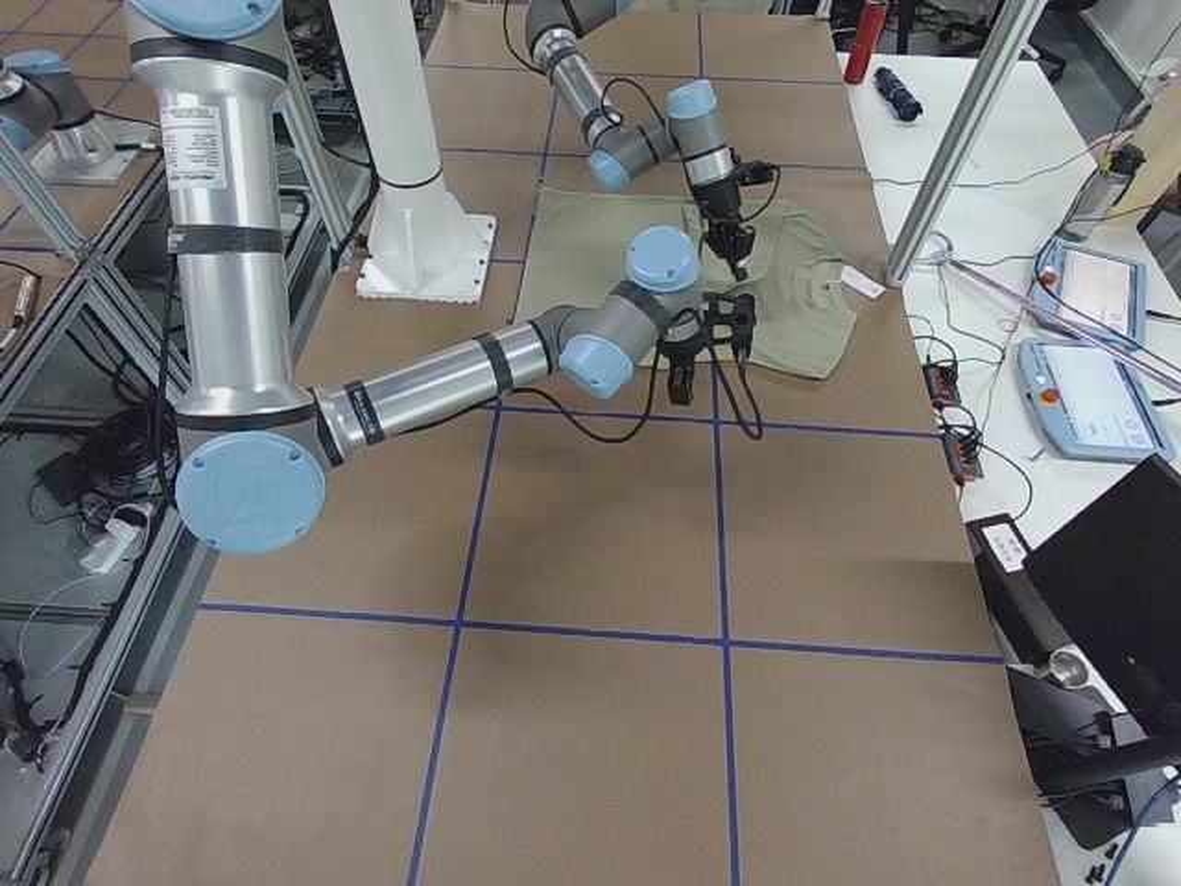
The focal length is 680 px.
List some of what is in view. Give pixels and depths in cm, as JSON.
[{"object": "grey water bottle", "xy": [1106, 187], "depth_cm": 156.9}, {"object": "red cylindrical bottle", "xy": [870, 28], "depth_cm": 197.7}, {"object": "black monitor", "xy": [1111, 574], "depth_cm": 86.5}, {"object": "metal reacher stick", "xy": [1052, 314], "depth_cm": 149.4}, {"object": "aluminium frame post", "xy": [1012, 30], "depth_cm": 102.1}, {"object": "black labelled box", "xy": [1030, 635], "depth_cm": 106.5}]
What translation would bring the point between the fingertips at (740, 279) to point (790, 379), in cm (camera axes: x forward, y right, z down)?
6.3, 10.9, 17.6
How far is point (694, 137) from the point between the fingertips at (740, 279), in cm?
25.9
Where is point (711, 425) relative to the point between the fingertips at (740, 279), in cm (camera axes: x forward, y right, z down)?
-0.4, -5.4, 26.4
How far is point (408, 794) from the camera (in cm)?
89.1
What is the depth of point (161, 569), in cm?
187.3
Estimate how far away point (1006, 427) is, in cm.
135.5
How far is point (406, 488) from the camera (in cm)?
115.4
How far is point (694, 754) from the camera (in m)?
0.918
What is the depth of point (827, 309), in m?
1.392
